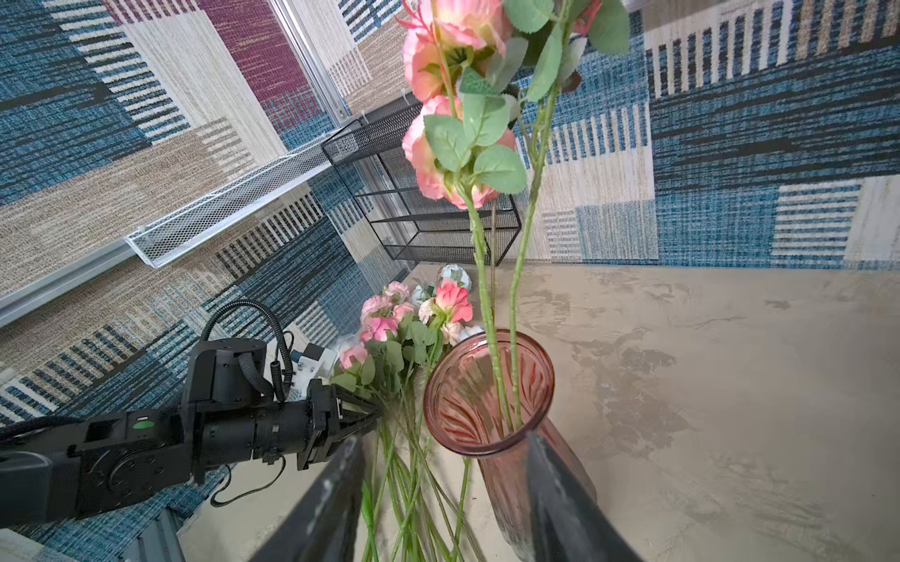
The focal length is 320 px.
What's the z-distance of the vase from the camera, in inches?

10.0

Is the vase right of the gripper or left of it?

right

